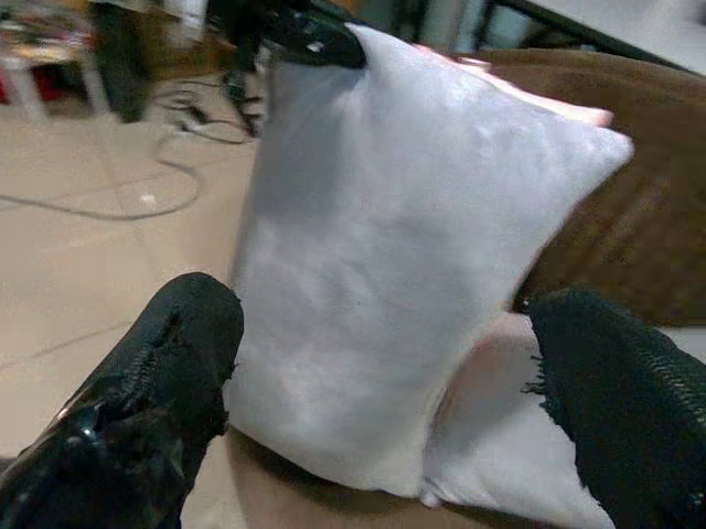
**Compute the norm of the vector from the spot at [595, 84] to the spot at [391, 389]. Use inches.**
About 20.3 in.

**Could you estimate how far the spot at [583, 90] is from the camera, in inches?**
About 24.5 in.

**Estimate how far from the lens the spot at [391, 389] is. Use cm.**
About 39.7 cm.

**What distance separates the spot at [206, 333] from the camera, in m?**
About 0.082 m.

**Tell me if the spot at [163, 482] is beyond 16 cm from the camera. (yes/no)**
No.

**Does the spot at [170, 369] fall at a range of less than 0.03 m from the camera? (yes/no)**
No.

